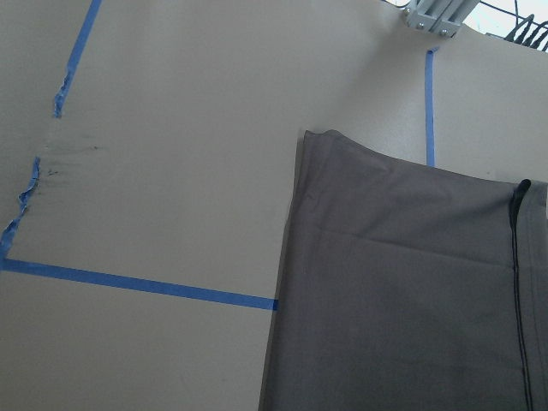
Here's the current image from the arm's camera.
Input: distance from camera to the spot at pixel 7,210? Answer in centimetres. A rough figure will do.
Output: Roughly 35 cm
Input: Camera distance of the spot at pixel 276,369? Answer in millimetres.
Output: Roughly 345 mm
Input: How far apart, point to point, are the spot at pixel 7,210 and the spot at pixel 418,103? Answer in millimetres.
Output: Roughly 446 mm
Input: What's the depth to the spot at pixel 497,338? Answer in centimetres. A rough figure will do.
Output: Roughly 40 cm
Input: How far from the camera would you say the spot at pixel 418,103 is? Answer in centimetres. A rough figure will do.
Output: Roughly 48 cm
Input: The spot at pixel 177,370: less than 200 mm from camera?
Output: No
